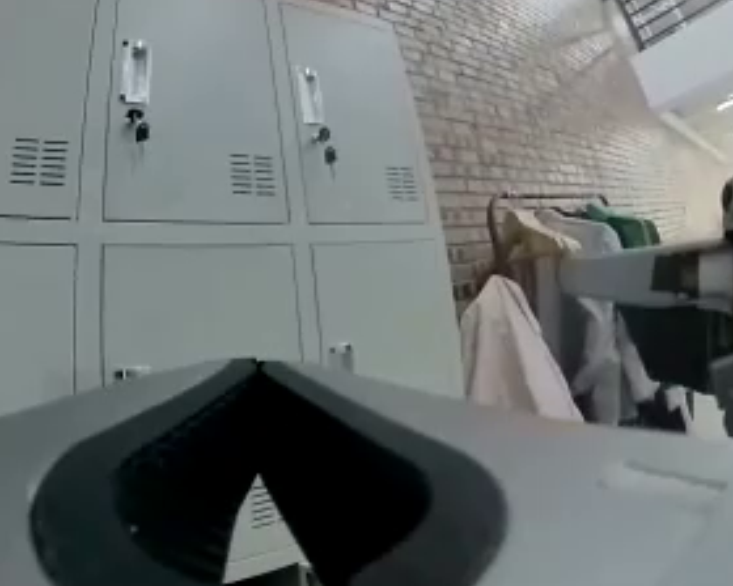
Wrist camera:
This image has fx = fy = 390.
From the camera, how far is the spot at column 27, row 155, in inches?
10.8 in.
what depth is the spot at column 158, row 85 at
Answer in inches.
14.5 in.
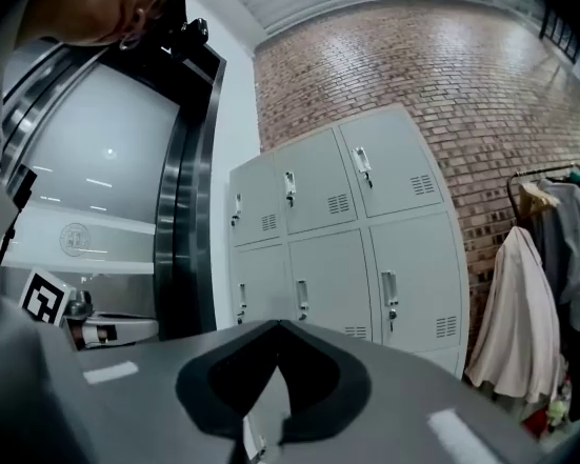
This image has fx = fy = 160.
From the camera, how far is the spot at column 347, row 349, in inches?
2.4 in.
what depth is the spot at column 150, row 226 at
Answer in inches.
22.0 in.
